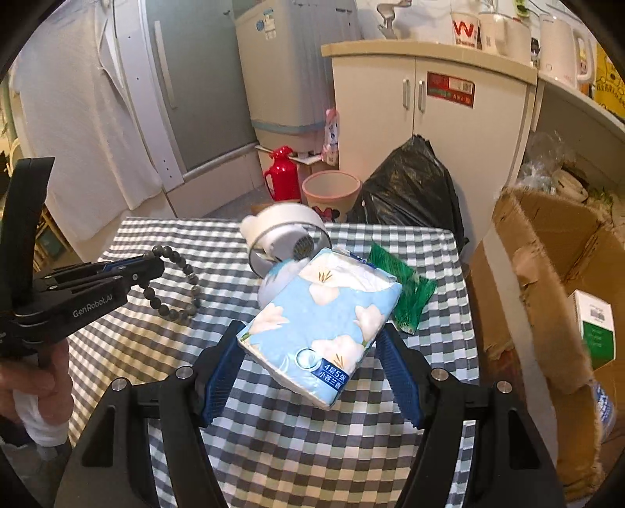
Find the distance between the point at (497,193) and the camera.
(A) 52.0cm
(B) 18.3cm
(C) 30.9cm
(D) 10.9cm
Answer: (A)
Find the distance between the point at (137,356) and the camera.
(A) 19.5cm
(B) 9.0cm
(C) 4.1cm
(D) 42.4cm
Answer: (A)
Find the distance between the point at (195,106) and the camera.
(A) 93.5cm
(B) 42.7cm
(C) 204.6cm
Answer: (A)
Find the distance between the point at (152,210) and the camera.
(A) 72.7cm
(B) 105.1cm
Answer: (B)
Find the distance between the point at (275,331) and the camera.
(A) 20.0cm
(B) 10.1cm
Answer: (B)
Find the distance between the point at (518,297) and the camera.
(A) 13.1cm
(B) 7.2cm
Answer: (A)
